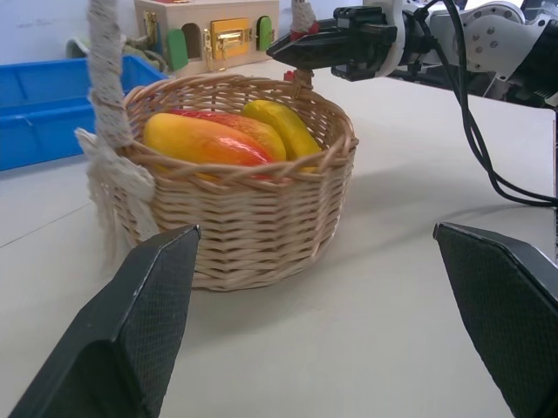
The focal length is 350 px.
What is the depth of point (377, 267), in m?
0.276
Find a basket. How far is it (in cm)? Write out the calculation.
Location: (268, 218)
Edges: (97, 123), (339, 213)
Size in the image = √((339 - 97)² + (213 - 123)²) = 258 px
Real size ≈ 16.8 cm
Depth = focal length · real size / size in the image = 350 · 16.8 / 258 = 22.8 cm
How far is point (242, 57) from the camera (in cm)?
75.5
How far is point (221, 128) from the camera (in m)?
0.249
